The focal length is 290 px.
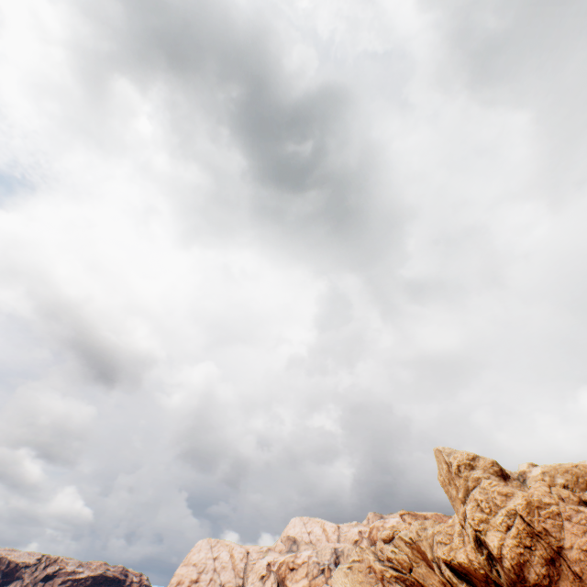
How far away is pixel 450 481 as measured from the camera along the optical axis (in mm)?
63562

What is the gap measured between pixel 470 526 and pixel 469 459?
13135 mm

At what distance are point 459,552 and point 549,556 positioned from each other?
2594 cm

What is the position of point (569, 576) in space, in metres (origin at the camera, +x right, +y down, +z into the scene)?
(37.27, 38.26, 39.69)

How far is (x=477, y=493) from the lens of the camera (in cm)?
5244

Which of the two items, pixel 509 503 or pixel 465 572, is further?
pixel 465 572

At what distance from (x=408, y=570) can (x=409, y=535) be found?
26.8 feet

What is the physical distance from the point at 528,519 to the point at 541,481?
601 inches

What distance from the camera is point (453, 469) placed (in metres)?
59.7

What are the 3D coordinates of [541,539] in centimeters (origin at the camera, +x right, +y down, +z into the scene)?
(3590, 3563, 4247)

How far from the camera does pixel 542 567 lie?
40969 mm

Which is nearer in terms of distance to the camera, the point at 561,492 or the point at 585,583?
the point at 585,583

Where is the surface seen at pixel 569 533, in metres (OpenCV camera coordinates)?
(39.18, 34.09, 41.72)

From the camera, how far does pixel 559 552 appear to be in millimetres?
40969

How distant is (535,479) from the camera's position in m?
55.7

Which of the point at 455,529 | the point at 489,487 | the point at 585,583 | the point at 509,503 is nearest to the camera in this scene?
the point at 585,583

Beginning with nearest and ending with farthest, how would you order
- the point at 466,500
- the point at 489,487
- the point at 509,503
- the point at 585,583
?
1. the point at 585,583
2. the point at 509,503
3. the point at 489,487
4. the point at 466,500

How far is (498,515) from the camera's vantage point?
47500 millimetres

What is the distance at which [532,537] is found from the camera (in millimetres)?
43094

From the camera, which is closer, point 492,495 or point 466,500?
point 492,495

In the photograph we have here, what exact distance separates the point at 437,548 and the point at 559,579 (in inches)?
1237

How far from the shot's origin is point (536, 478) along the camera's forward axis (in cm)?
5572

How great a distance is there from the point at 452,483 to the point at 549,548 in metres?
22.0
